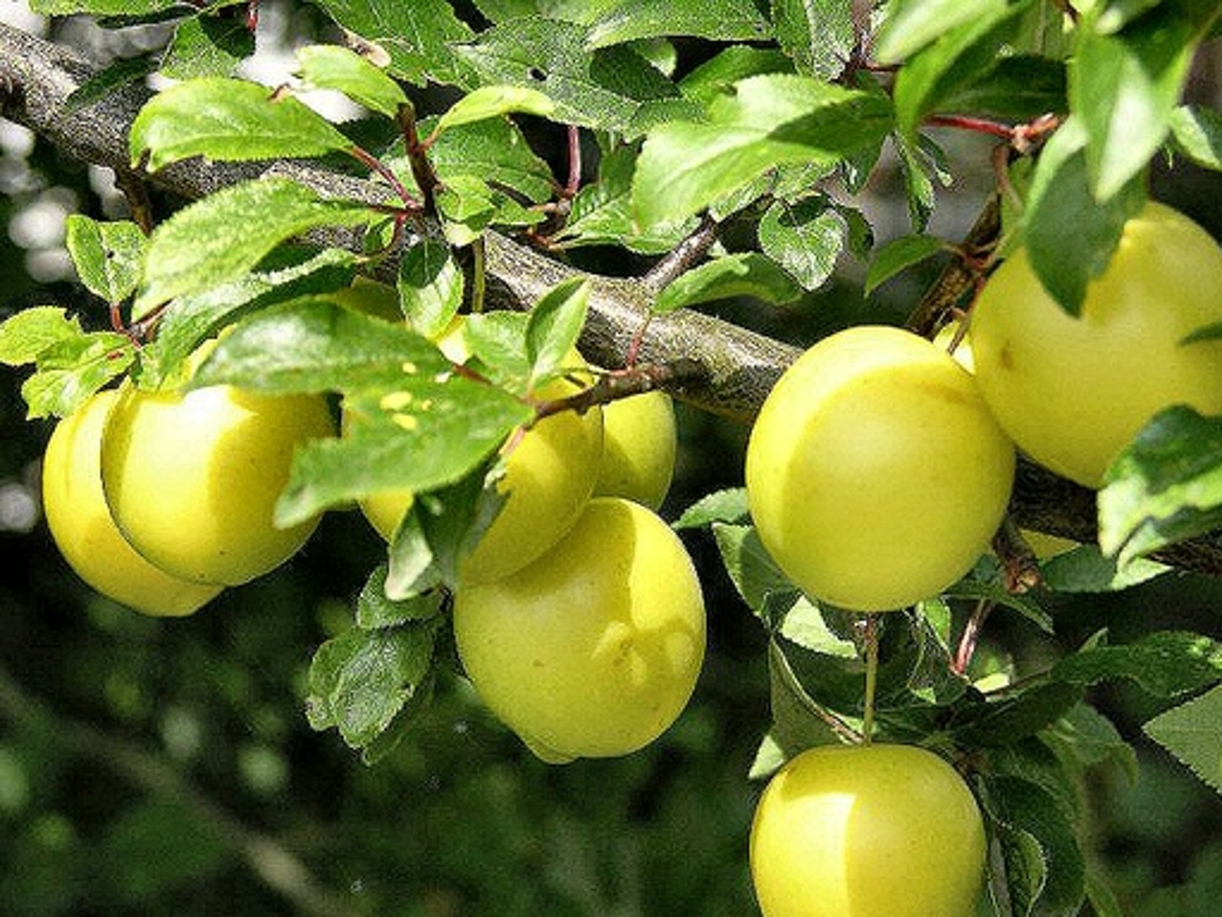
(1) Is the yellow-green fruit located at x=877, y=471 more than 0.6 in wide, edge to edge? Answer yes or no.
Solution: Yes.
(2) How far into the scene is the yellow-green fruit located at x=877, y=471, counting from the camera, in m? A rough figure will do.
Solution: 0.36 m.
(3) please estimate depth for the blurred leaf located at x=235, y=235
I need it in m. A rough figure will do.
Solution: 0.36 m.
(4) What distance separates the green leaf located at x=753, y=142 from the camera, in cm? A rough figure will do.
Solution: 35 cm.
